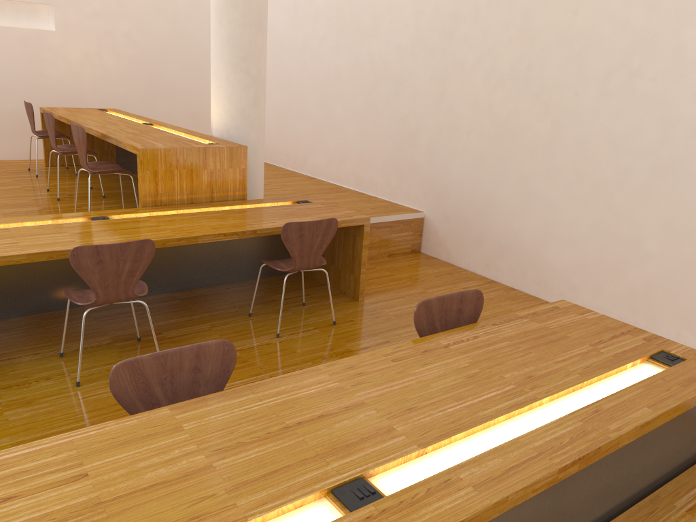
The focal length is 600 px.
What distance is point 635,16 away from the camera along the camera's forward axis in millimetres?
3706

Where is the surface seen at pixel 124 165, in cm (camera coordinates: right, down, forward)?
(-242, -103, 653)

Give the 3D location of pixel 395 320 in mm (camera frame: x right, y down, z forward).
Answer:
(308, 388, 3934)

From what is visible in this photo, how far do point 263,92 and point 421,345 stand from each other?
3.16 metres

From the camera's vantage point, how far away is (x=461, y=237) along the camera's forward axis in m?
5.11

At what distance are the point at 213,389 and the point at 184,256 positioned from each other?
238 cm

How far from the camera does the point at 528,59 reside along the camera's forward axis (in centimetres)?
436

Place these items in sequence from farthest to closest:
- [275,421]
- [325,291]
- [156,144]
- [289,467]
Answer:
[325,291] > [156,144] > [275,421] > [289,467]

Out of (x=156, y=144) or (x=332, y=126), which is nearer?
(x=156, y=144)

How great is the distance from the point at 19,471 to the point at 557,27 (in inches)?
161

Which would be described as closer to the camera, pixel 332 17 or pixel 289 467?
pixel 289 467

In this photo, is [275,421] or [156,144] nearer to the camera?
[275,421]

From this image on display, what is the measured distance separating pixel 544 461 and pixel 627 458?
0.42 metres

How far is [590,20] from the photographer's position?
394cm

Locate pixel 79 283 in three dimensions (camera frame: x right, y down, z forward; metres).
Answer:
(-1.68, 0.14, 3.76)

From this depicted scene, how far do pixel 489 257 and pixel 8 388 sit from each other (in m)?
3.48

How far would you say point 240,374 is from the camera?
311 cm

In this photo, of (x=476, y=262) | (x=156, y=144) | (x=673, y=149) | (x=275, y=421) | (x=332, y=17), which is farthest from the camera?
(x=332, y=17)

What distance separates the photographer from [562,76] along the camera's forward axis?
4.16 meters

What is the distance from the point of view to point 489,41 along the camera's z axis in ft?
15.1

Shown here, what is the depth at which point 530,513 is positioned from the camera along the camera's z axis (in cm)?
152

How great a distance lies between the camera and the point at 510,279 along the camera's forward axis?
4738mm

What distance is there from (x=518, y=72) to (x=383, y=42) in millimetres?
1619
